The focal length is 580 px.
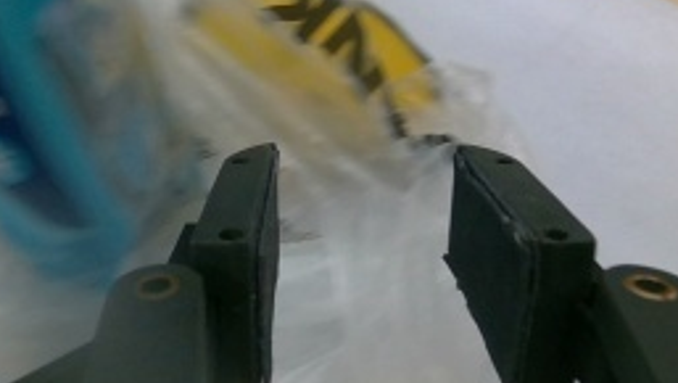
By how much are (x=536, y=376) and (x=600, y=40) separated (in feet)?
0.805

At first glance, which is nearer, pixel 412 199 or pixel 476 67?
pixel 412 199

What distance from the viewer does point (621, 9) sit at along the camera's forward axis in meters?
0.296

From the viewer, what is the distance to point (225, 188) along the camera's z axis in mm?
87

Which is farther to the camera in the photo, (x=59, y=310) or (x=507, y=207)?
(x=59, y=310)

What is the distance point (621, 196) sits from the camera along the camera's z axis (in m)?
0.230

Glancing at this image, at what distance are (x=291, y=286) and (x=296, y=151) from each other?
0.155ft

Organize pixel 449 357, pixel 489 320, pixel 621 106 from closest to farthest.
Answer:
pixel 489 320, pixel 449 357, pixel 621 106

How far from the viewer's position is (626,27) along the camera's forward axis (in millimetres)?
288

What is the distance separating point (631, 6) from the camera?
0.298 m

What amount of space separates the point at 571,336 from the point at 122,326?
5.6 centimetres

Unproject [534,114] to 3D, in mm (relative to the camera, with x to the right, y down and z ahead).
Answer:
(85, -34, 253)

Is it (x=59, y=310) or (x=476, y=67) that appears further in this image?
(x=476, y=67)

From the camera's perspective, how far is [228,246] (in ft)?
0.236

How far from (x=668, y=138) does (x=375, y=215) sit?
137 millimetres

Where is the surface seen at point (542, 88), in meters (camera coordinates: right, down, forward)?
(0.093, -0.047, 0.263)

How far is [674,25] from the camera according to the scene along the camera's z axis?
29.0 cm

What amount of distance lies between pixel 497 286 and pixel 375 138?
5.05 inches

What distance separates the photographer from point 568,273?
75mm

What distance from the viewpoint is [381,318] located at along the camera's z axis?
19.6 centimetres

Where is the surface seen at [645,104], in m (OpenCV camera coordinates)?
(0.136, -0.039, 0.258)

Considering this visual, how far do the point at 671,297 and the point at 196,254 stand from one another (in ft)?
0.185

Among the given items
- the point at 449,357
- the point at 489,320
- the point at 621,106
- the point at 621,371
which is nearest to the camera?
the point at 621,371
